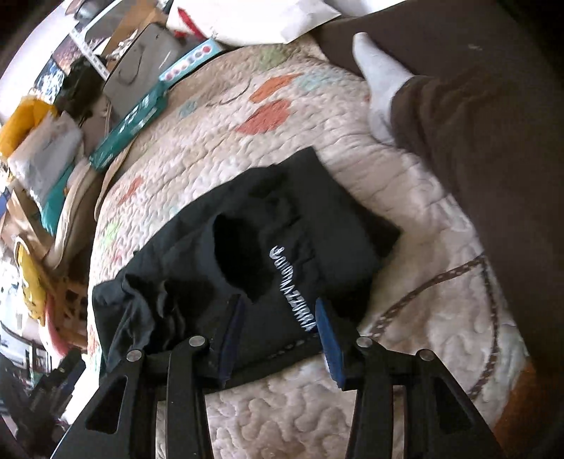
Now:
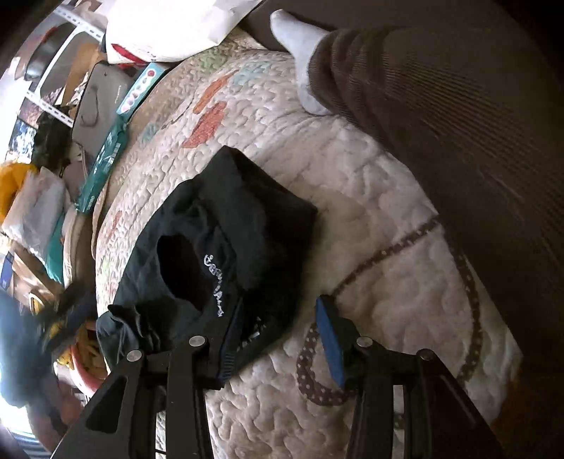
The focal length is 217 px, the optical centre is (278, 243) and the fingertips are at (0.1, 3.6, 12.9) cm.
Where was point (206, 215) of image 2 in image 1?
[288, 206]
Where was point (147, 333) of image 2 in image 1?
[169, 314]
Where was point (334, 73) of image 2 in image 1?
[422, 118]
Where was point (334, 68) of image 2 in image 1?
[424, 113]
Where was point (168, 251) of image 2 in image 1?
[227, 232]
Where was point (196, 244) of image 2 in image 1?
[263, 233]
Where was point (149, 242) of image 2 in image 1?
[199, 217]
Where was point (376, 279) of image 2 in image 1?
[432, 297]
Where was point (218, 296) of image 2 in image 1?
[285, 291]
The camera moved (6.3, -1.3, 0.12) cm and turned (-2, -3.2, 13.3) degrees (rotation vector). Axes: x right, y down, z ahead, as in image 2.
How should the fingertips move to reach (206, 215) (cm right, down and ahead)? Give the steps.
In image 1: (288, 206)
Lens distortion: small
With the camera's turn undone = (288, 206) rotated by (2, 3.2, -13.3) degrees = (290, 195)
Disparity in x = 290 - 206 = 84 px
Pixels from centre = 290 - 278 = 12 px
Depth = (focal length · move right - pixels from centre · move ahead) / disparity = (217 · 6.3 - 12 · 0.12) / 84 = (1367.1 - 1.44) / 84 = 1365.66 / 84 = 16.3 cm
Right of the camera ≈ -5.7 cm
Down from the camera ≈ -2.2 cm
From the fingertips = (right, down, depth) - fingertips = (-5.7, -2.2, 16.3) - (0.1, 3.6, 12.9) = (-5.8, -5.8, 3.4) cm
Between the fingers? no
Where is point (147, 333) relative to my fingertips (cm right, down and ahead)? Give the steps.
In image 1: (169, 314)
Lens distortion: too large to triangulate
Depth by eye ≈ 17.6 cm
Right of the camera ≈ -13.2 cm
Down from the camera ≈ 9.0 cm
From the fingertips = (right, down, depth) - fingertips = (-13.2, 9.0, 17.6) - (0.1, 3.6, 12.9) = (-13.3, 5.4, 4.7) cm
Between the fingers? no
